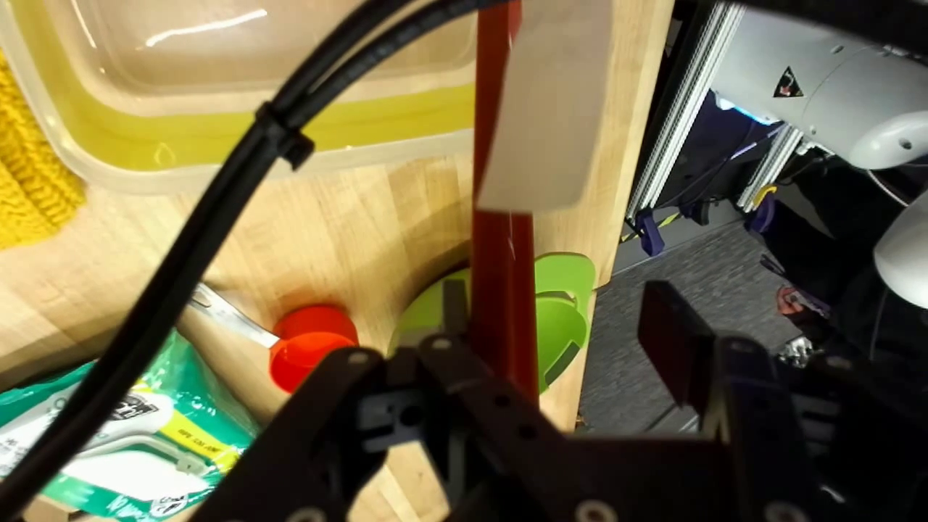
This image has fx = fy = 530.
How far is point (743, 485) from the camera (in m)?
0.075
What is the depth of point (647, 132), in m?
0.790
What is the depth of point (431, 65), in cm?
32.8
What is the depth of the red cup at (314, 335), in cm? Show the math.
Physical span ≈ 7.2 cm
Edges: (269, 369), (343, 314)
Span in the image = √((343 − 269)² + (369 − 314)²) = 92 px
Depth = focal length × physical span ÷ span in the image = 530 × 7.2 ÷ 92 = 41.5 cm
